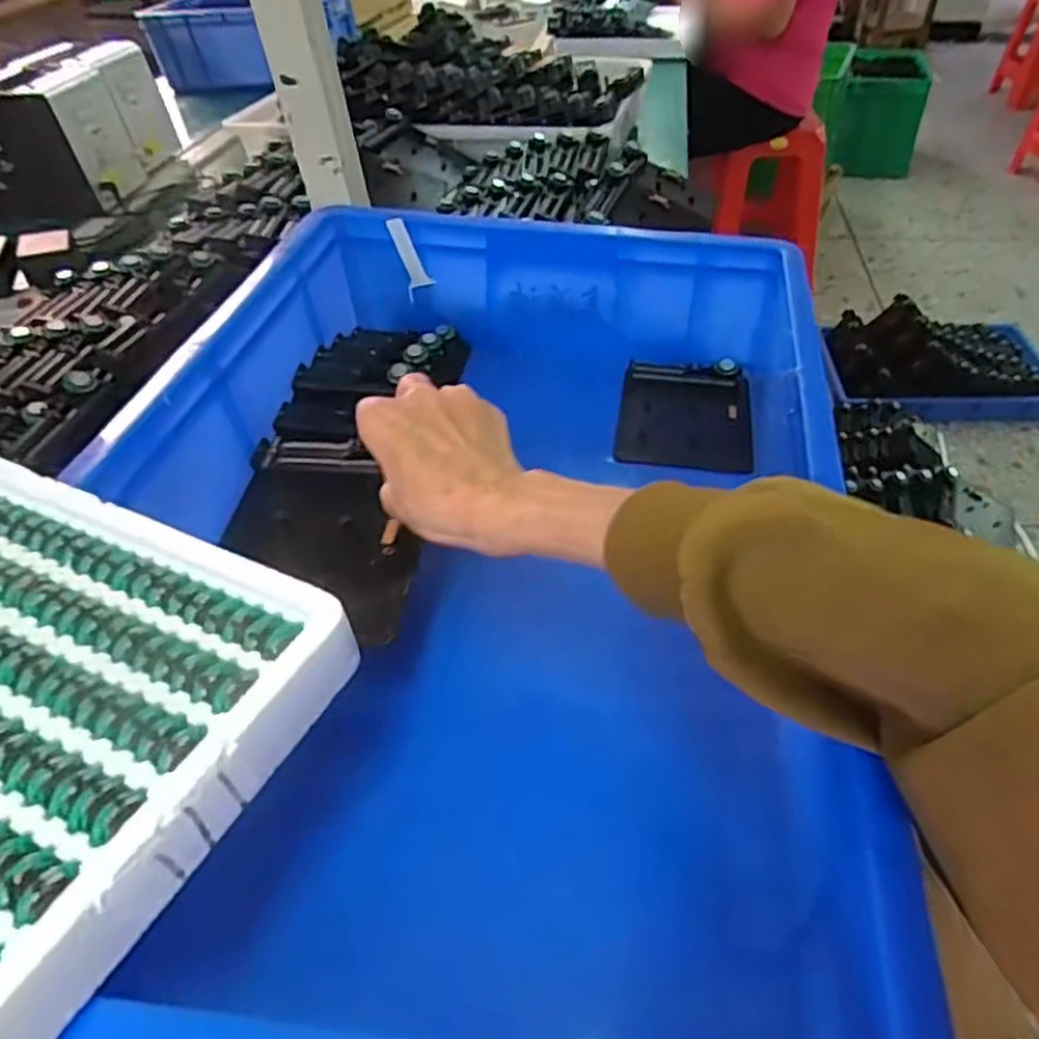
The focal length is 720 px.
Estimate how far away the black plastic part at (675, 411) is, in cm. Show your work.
Edge pixels: (614, 430), (753, 430)
True size ~ 11.7 cm
Apparent size = 753 - 614 = 139 px
Depth = focal length * true size / apparent size = 720 * 11.7 / 139 = 60.6 cm
